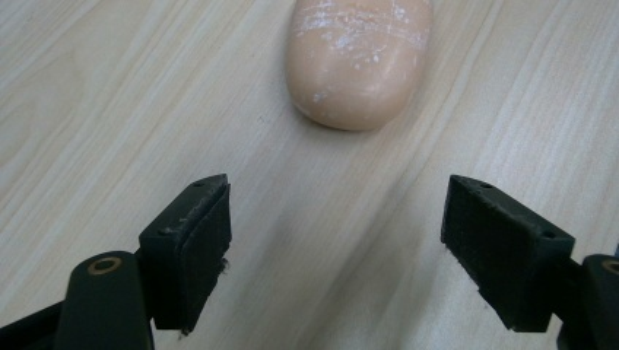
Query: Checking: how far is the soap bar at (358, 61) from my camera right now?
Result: Approximately 0.118 meters.
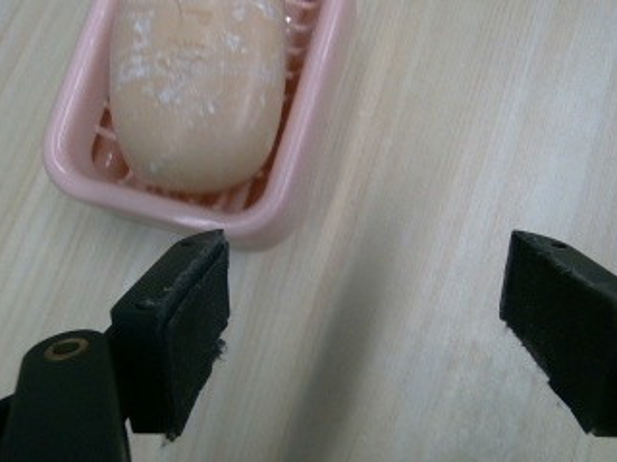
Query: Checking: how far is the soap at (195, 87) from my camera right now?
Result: Approximately 0.128 meters.
